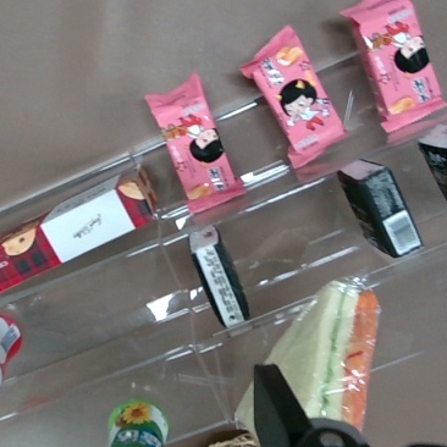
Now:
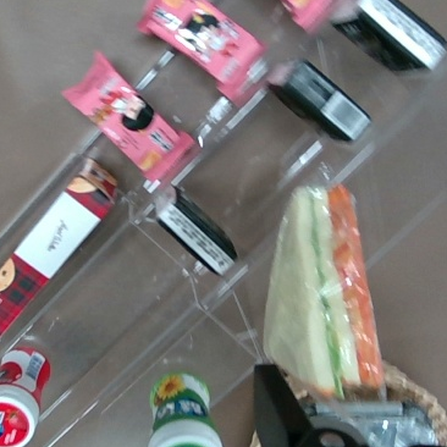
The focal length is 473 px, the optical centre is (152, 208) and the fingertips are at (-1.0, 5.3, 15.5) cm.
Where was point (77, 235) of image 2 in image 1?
[107, 234]
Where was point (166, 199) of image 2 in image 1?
[205, 237]
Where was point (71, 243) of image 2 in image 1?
[98, 239]
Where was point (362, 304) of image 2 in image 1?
[356, 413]
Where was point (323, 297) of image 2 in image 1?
[324, 392]
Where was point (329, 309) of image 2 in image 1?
[326, 405]
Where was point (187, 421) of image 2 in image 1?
out of view
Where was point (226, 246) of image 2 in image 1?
[243, 302]
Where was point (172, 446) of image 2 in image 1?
out of view
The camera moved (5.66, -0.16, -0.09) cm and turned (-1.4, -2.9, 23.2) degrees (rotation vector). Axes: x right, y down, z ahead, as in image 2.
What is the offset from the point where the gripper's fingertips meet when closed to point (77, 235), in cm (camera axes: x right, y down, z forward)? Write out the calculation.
Match in image 1: (107, 234)
Lens distortion: small
Without the rotation = (107, 234) rotated by (1.4, 2.9, -23.2) degrees = (142, 233)
Disparity in x = 142 - 77 = 65 px
Pixels from centre = 142 - 152 = -10 px
Depth = (focal length · move right - pixels from centre · move ahead) / disparity = (473 · 5.66 - (-10) · (-0.09)) / 65 = (2677.18 - 0.9) / 65 = 2676.28 / 65 = 41.2 cm
Right of the camera = (x - centre x) · depth / focal length = (77 - 152) · 41.2 / 473 = -6.5 cm
Down from the camera = (y - centre y) · depth / focal length = (235 - 208) · 41.2 / 473 = 2.4 cm
From the fingertips = (right, down, depth) - fingertips = (-6.5, 2.4, 41.2) - (-1.0, 5.3, 15.5) = (-5.5, -2.9, 25.7) cm
Between the fingers? no
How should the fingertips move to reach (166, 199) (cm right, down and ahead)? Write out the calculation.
Match in image 1: (205, 237)
Lens distortion: small
Without the rotation = (205, 237) rotated by (1.4, 2.9, -23.2) degrees = (234, 198)
Disparity in x = 234 - 166 = 68 px
Pixels from centre = 234 - 152 = 82 px
Depth = (focal length · move right - pixels from centre · move ahead) / disparity = (473 · 5.66 - 82 · (-0.09)) / 68 = (2677.18 - (-7.38)) / 68 = 2684.56 / 68 = 39.5 cm
Right of the camera = (x - centre x) · depth / focal length = (166 - 152) · 39.5 / 473 = 1.2 cm
Down from the camera = (y - centre y) · depth / focal length = (199 - 208) · 39.5 / 473 = -0.8 cm
From the fingertips = (right, down, depth) - fingertips = (1.2, -0.8, 39.5) - (-1.0, 5.3, 15.5) = (2.2, -6.1, 24.0) cm
Between the fingers? no
